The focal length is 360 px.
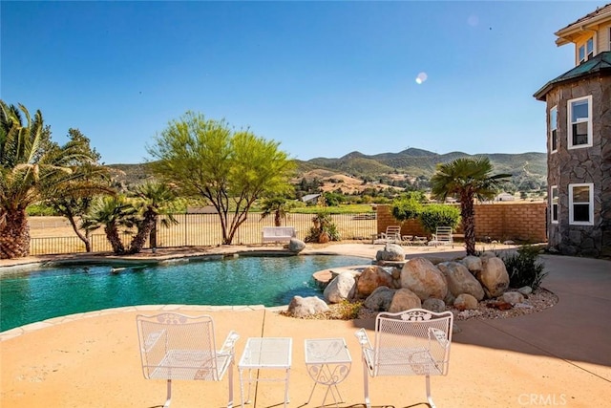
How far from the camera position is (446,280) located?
7.02 meters

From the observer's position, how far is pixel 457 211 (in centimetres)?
1728

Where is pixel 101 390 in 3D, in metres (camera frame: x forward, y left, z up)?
(3.73, 2.13, -1.95)

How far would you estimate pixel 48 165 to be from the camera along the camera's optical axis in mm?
12859

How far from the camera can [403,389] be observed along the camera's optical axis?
12.1ft

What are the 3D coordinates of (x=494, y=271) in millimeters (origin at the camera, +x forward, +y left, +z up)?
(7066, -3731, -1341)

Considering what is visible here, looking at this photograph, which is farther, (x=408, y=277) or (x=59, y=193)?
(x=59, y=193)

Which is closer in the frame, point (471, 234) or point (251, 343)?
point (251, 343)

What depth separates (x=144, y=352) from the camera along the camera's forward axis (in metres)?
3.16

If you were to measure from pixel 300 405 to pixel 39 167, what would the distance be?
13745 mm

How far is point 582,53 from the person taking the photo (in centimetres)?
1538

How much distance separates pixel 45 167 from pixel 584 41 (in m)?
22.0

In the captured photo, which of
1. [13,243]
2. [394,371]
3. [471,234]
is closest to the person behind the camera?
[394,371]

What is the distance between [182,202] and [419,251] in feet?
32.3

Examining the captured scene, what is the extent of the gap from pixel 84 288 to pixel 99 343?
5490 mm

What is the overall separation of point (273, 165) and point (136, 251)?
6.94 meters

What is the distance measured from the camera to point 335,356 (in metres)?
3.17

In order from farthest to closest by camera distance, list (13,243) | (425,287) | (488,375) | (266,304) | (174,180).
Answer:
(174,180) → (13,243) → (266,304) → (425,287) → (488,375)

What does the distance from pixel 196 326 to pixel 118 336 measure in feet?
9.70

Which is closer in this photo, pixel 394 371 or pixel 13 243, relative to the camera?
pixel 394 371

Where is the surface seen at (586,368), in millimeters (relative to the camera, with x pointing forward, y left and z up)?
(4086, -3217, -1879)

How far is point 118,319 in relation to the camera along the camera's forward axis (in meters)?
6.14

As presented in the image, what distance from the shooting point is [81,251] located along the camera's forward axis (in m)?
16.2
